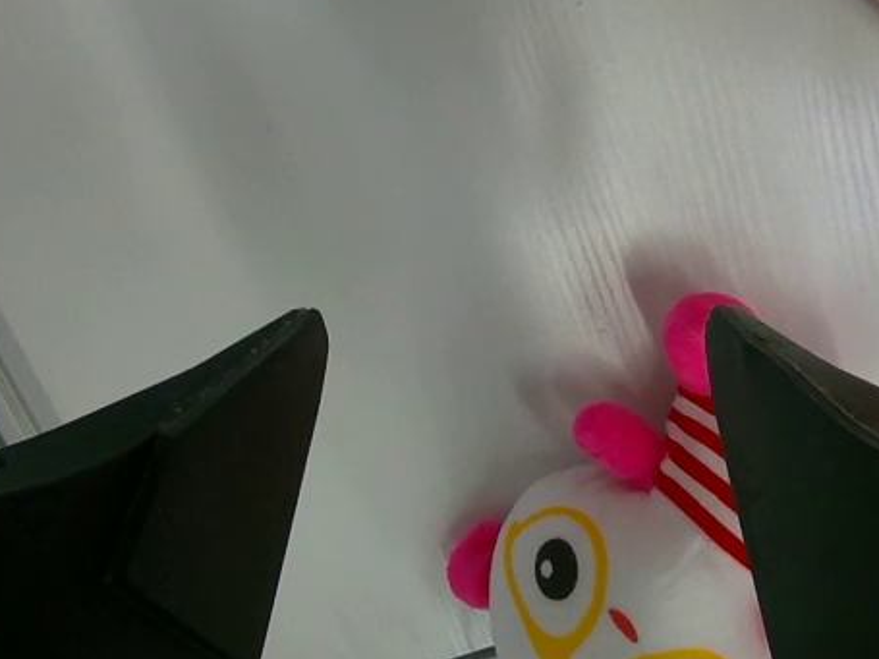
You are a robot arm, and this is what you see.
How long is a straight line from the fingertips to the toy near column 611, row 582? From the fingertips, the distance to the toy near column 611, row 582 comes to 15.9 cm.
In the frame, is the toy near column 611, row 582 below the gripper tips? Yes.
